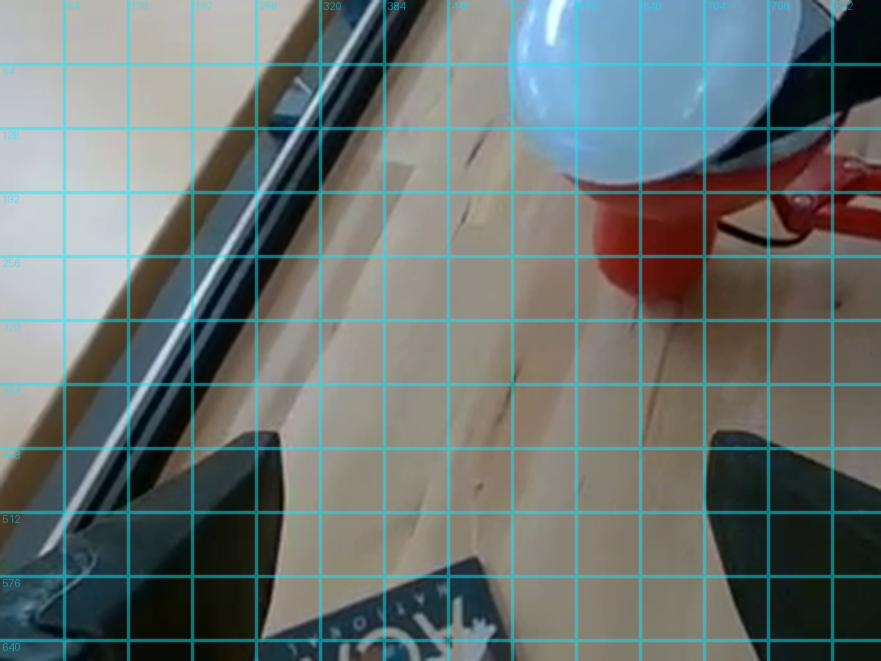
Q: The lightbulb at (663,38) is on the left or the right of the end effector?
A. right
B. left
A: A. right
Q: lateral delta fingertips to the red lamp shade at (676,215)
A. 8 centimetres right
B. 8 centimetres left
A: A. 8 centimetres right
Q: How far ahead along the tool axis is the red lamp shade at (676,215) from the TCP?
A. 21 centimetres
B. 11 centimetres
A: A. 21 centimetres
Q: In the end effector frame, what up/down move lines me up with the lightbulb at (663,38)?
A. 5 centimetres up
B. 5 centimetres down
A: A. 5 centimetres up
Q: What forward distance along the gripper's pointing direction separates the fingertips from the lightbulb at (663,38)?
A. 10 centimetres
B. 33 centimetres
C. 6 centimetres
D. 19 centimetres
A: D. 19 centimetres
